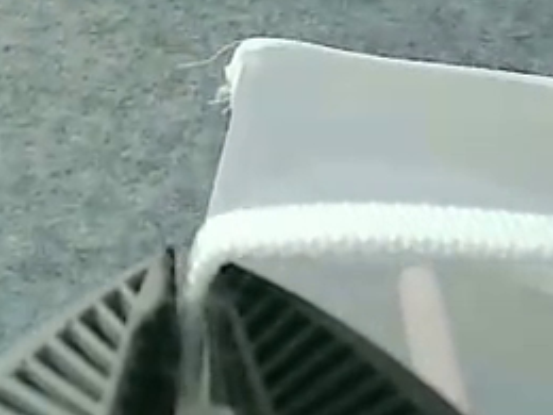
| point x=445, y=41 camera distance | 337 mm |
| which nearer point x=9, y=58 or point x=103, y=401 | point x=103, y=401 |
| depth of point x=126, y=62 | 330 mm |
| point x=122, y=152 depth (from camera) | 306 mm |
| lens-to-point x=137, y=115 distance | 315 mm |
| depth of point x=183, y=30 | 339 mm |
